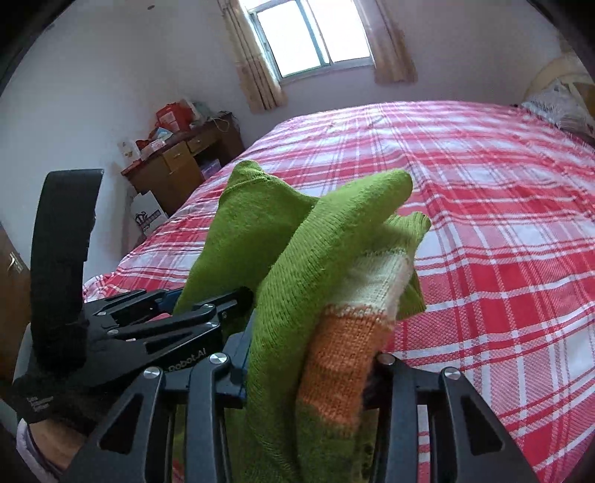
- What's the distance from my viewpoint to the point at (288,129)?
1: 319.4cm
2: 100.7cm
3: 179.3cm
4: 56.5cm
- 2
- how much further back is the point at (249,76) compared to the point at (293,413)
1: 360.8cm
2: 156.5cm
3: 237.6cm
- 2
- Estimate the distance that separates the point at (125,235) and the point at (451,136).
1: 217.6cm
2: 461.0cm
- 1
